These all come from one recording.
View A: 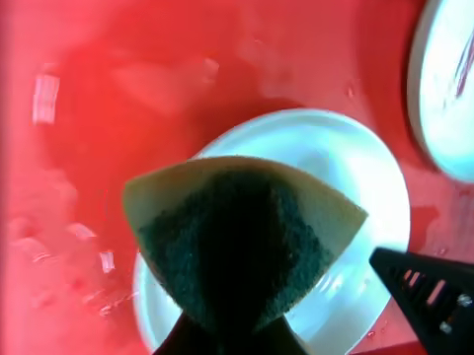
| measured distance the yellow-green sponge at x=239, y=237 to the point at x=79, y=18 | 0.134 m |
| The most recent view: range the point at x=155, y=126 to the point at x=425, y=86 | 0.181 m |
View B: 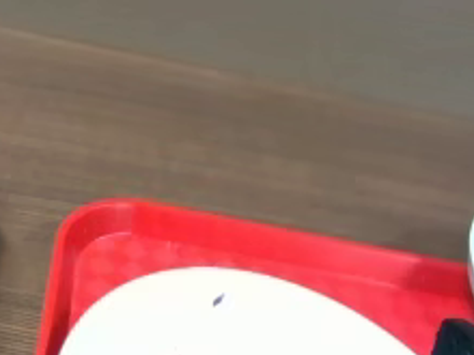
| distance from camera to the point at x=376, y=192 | 0.528 m |
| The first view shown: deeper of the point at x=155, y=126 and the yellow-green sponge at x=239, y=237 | The point at x=155, y=126 |
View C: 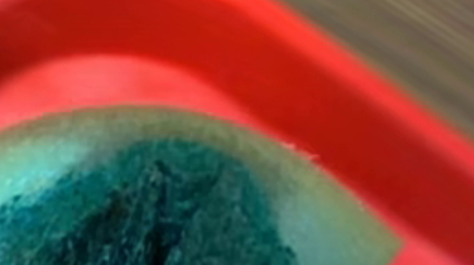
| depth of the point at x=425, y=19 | 0.150 m |
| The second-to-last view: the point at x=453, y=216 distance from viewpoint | 0.530 m |
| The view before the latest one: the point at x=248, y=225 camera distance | 0.415 m |
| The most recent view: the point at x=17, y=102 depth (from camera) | 0.109 m |
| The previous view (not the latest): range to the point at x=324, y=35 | 0.619 m |
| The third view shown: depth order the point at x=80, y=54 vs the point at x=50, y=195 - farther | The point at x=80, y=54 |
